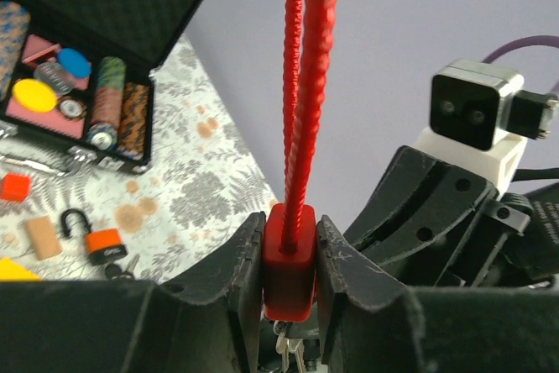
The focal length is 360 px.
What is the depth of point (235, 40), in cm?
85.3
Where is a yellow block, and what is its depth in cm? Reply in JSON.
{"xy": [2, 268], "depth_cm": 39.0}
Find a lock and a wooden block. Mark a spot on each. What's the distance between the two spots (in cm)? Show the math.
Lock: pixel (106, 249), depth ≈ 47.6 cm
Wooden block: pixel (39, 226), depth ≈ 43.6 cm
Gap across the image ≈ 7.1 cm
Depth gap = 47.6 − 43.6 = 4.0 cm
Total distance = √(gap across the image² + depth gap²) = √(7.1² + 4.0²) = 8.1 cm
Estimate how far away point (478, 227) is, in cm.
19.2
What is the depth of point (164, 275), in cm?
55.2
